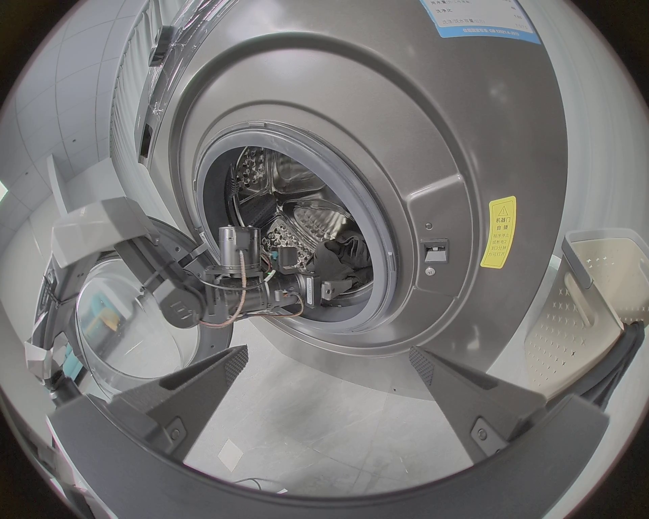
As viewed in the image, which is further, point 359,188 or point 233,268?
point 233,268

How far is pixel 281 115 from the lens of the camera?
4.47 inches

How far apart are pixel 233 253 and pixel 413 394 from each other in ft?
1.61

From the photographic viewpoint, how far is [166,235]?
0.26m

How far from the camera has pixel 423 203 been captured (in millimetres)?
111

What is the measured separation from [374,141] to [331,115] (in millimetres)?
36

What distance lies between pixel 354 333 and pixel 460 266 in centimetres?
19.2

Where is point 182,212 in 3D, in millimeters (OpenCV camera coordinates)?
(-287, -94, 288)

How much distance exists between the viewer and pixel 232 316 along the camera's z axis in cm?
20.1

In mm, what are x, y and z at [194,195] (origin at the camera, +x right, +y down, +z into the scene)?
(-218, -106, 242)

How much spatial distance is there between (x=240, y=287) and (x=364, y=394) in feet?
1.53

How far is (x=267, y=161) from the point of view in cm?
48.8

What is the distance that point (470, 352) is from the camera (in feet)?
0.55

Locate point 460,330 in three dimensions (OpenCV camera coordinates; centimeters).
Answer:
(14.7, 7.8, 15.3)

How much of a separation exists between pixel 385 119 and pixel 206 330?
466 millimetres

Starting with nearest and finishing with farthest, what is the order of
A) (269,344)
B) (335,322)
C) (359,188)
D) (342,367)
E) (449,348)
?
1. (359,188)
2. (449,348)
3. (335,322)
4. (342,367)
5. (269,344)

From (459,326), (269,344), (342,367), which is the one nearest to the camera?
(459,326)

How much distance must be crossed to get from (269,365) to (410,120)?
776 millimetres

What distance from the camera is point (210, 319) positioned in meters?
0.20

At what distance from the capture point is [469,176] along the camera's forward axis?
0.08 metres

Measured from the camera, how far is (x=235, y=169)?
0.805 ft

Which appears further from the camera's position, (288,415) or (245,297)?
(288,415)

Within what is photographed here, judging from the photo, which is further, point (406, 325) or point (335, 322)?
point (335, 322)
